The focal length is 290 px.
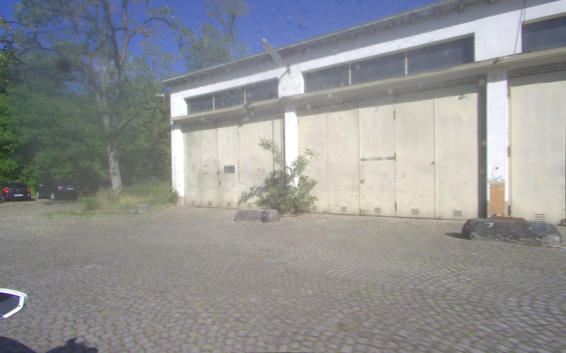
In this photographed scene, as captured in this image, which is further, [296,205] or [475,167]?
[296,205]

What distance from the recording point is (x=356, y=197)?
929 cm

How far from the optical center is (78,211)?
13.7 m

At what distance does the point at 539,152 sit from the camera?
6.97m

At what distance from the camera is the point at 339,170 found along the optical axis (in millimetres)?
9535

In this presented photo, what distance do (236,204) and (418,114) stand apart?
7.33 m

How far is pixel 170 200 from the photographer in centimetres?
1367

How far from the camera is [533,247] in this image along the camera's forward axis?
16.9 feet

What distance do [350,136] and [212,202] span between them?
650 cm

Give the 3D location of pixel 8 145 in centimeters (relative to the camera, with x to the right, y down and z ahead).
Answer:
(-2566, -326, 2707)

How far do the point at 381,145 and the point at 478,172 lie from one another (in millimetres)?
2614

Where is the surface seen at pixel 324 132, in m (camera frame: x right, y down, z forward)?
(1.40, -1.62, 9.81)

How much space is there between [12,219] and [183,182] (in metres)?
6.97

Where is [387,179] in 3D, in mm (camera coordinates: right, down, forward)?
(3157, -71, 8799)

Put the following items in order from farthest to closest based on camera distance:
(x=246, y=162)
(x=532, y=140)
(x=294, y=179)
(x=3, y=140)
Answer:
(x=3, y=140) → (x=246, y=162) → (x=294, y=179) → (x=532, y=140)

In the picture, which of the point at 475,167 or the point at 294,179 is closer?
the point at 475,167

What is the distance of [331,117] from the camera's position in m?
9.67

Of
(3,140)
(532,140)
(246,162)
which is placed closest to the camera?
(532,140)

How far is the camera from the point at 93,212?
12.8 meters

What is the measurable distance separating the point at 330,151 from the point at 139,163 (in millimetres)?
49266

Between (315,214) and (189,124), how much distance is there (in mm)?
7299

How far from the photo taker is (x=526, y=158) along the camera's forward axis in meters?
7.12

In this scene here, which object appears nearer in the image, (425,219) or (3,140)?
(425,219)
